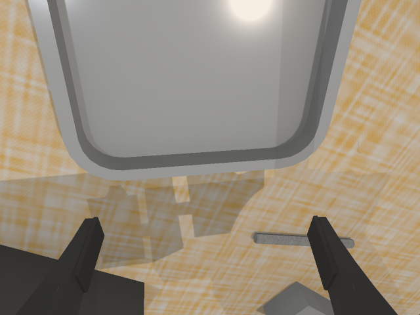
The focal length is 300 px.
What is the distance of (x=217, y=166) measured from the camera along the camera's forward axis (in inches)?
6.10

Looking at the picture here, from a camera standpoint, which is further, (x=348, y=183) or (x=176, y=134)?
(x=348, y=183)

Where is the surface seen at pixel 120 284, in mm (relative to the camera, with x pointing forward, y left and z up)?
(201, 59, -84)

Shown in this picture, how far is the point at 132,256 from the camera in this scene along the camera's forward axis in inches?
7.79

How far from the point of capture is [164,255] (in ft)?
0.67

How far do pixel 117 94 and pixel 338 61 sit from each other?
0.333 feet

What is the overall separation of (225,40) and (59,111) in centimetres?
7.7

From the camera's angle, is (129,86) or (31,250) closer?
(129,86)

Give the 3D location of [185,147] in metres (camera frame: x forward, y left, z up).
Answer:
(0.160, 0.013, 0.005)

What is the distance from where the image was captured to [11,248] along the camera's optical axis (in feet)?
0.58

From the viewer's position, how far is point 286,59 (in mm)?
145

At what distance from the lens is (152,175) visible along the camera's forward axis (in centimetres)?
15.1

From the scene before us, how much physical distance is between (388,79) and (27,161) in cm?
19.2

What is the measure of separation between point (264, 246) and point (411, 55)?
0.15 meters

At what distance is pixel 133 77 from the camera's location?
136 millimetres

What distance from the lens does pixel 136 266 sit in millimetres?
204

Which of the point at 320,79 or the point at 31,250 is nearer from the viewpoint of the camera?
the point at 320,79
